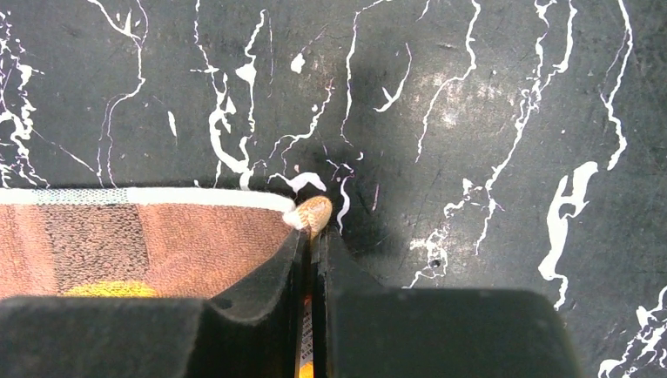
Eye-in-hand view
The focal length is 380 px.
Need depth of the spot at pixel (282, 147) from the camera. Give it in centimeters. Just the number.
15.8

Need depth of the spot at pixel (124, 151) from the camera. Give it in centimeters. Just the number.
16.5

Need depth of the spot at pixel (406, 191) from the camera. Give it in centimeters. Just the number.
15.8

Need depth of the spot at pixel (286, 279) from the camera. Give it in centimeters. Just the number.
9.0

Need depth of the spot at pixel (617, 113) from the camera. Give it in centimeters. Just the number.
14.2

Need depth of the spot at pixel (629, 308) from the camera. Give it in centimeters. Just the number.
16.2

